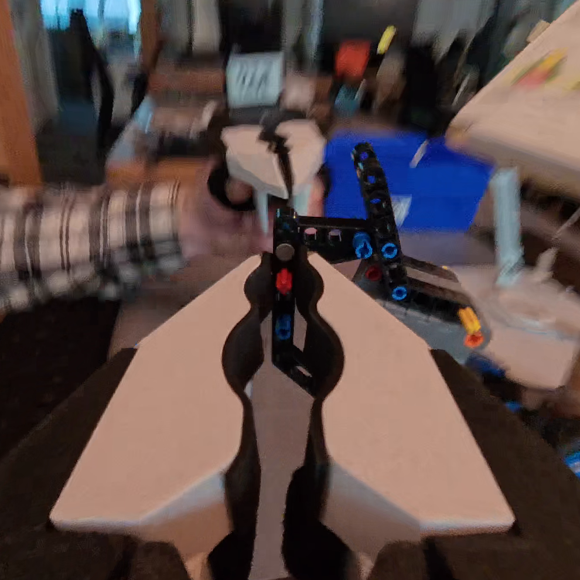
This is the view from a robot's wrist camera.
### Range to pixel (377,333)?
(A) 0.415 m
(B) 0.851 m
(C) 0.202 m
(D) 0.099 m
D

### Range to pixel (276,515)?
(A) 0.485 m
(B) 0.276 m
B

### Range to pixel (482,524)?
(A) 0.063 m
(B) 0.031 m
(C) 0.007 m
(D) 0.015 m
A

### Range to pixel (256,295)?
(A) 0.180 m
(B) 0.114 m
B

